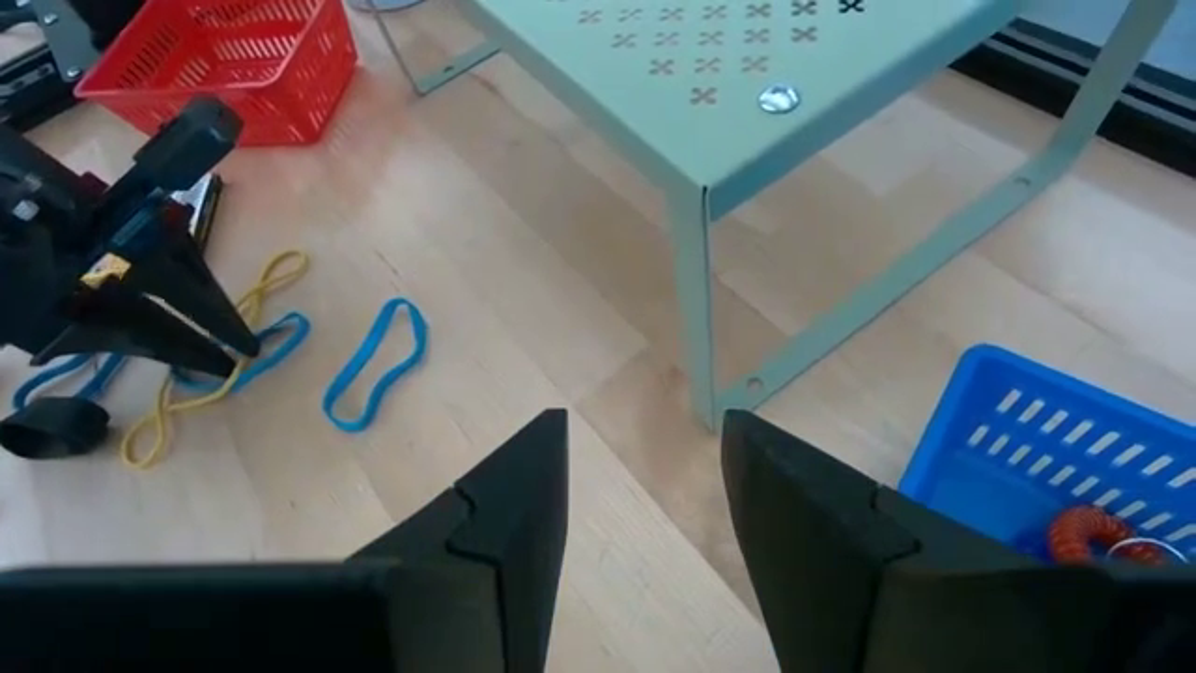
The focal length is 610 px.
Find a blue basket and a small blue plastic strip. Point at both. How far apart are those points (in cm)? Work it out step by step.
Blue basket: at (1036, 447), depth ≈ 20.9 cm
Small blue plastic strip: at (363, 356), depth ≈ 30.6 cm
Offset in the image plane ≈ 27.2 cm
Depth offset = 30.6 − 20.9 = 9.7 cm
Total distance = √(offset in the image plane² + depth offset²) = √(27.2² + 9.7²) = 28.9 cm
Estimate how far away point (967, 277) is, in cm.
27.2
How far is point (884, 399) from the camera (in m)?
0.251
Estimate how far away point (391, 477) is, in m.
0.271
